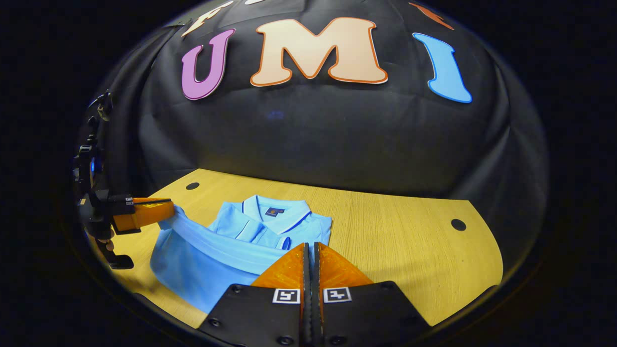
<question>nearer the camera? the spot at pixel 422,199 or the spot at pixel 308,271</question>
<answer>The spot at pixel 308,271</answer>
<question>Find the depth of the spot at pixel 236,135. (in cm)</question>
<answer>~44.5 centimetres</answer>
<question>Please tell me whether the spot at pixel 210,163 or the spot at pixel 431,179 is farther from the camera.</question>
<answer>The spot at pixel 210,163</answer>
